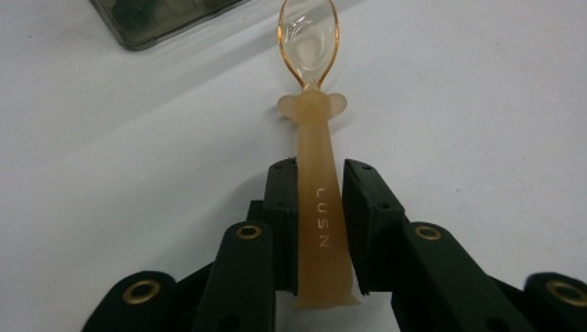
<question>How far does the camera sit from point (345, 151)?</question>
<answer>Along the camera's viewing axis, point (345, 151) is 12.5 cm out.</answer>
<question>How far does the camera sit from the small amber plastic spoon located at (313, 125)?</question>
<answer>The camera sees the small amber plastic spoon located at (313, 125) at a depth of 10.0 cm.</answer>
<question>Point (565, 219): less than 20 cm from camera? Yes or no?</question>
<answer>yes</answer>
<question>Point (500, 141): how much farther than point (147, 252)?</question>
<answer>Relative to the camera, point (500, 141) is deeper than point (147, 252) by 2.1 cm.</answer>
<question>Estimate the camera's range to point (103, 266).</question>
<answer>The camera sees point (103, 266) at a depth of 10.6 cm.</answer>
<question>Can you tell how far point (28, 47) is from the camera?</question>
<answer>Seen from the camera, point (28, 47) lies at a depth of 14.0 cm.</answer>
